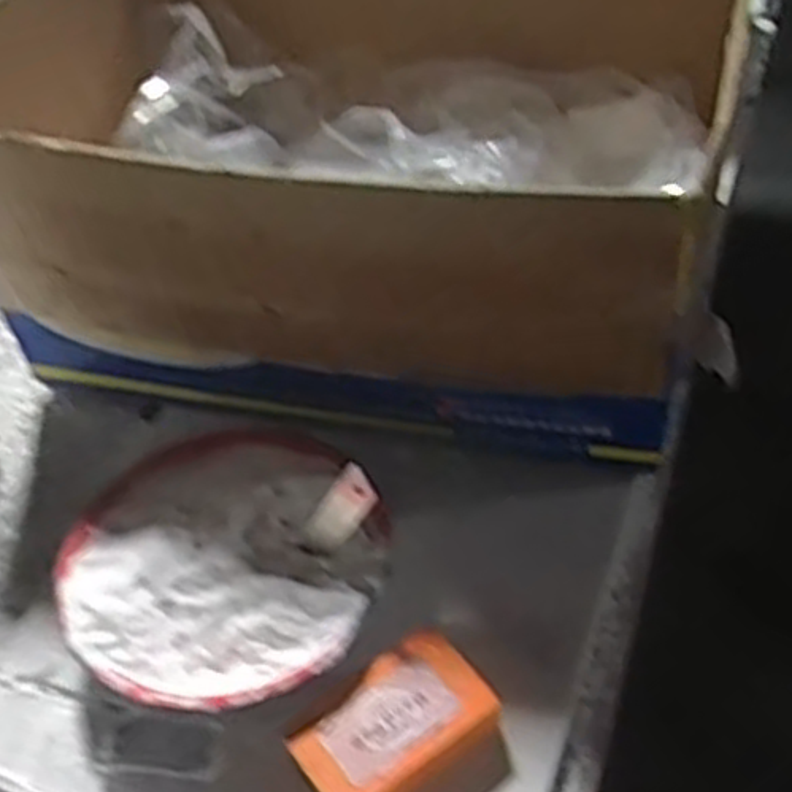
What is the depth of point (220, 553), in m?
0.538
